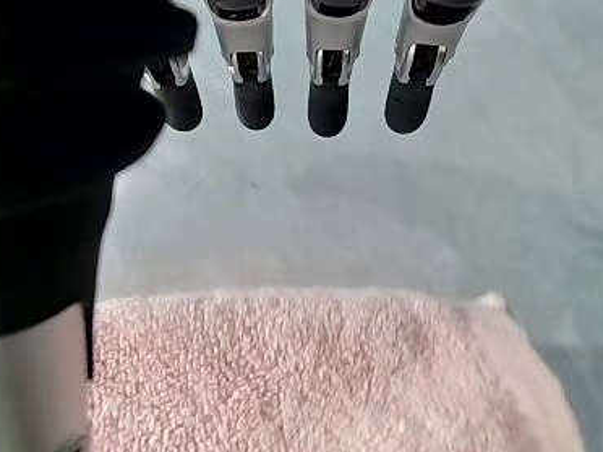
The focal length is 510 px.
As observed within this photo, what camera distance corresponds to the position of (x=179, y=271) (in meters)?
0.225

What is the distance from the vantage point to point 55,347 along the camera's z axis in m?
0.067

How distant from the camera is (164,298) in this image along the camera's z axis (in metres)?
0.217

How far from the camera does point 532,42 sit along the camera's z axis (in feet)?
0.938

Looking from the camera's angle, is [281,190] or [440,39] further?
[281,190]

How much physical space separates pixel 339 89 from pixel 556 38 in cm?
19.3

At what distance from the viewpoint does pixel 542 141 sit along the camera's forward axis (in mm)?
282

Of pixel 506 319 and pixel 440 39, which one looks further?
pixel 506 319

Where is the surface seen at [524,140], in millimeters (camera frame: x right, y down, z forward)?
(119, -46, 280)

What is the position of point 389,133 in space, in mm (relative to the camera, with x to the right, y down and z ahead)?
(44, -47, 262)

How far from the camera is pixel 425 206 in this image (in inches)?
10.33

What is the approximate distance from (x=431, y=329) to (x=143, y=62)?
21.0cm

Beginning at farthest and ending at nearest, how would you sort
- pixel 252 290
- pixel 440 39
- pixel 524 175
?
1. pixel 524 175
2. pixel 252 290
3. pixel 440 39

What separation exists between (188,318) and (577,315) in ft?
0.673

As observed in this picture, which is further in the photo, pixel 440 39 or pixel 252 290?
pixel 252 290

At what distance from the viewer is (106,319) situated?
20.4 cm

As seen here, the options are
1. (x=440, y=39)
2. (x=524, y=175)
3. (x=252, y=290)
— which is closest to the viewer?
(x=440, y=39)

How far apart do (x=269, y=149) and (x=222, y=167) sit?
0.024 metres

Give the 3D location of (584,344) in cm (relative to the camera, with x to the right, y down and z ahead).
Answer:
(15.0, 6.3, 27.5)

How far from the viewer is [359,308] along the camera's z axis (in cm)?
23.4

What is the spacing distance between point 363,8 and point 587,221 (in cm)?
21.1

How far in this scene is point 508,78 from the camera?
0.281 metres

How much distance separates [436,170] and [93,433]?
19.7 cm
